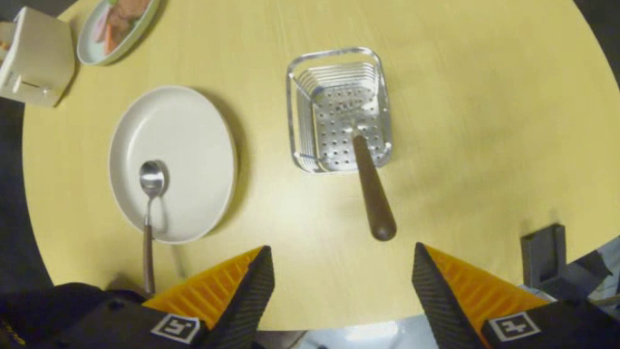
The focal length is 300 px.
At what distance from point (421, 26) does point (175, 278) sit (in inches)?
19.63

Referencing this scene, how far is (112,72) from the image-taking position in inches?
16.26

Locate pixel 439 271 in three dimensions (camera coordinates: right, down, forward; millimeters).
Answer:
(55, 51, 117)

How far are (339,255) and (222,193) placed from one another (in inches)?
6.06

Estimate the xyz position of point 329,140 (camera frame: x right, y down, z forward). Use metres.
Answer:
(0.021, -0.043, 0.320)

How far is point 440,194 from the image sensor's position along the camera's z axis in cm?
29.7

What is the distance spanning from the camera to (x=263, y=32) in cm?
35.0

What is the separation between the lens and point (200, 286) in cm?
11.3

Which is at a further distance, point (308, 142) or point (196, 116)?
point (196, 116)

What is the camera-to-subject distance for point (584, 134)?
0.832 ft

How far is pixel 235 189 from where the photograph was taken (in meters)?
0.345

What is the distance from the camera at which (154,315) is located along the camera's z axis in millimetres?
81

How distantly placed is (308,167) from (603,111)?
402 mm

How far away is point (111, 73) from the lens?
1.359 ft

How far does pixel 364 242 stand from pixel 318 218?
5.8 cm

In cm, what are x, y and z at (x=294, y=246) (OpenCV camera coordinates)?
(-1.9, 9.3, 32.7)

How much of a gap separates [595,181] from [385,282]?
307mm

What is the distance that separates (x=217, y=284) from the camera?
0.116m

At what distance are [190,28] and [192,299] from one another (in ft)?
1.431

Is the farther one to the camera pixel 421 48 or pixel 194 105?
pixel 194 105

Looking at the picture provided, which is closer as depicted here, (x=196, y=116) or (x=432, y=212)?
(x=432, y=212)
